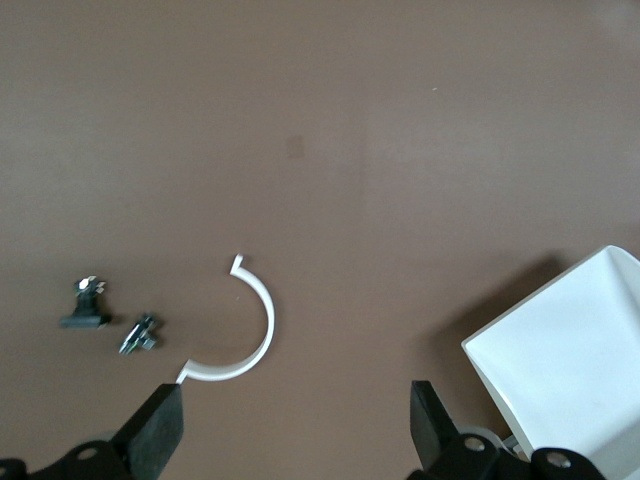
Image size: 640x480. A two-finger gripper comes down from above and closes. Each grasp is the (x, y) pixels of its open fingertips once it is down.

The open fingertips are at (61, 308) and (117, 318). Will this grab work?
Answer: Yes

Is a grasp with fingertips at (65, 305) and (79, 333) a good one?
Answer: Yes

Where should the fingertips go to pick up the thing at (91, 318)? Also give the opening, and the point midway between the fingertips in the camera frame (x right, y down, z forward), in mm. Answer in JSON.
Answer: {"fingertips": [[55, 307], [122, 315]], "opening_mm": 86, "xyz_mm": [-313, 90, 516]}

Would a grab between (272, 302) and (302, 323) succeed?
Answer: No

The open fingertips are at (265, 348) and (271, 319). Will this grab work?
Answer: No

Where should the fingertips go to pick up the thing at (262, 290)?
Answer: [[255, 336], [274, 345]]

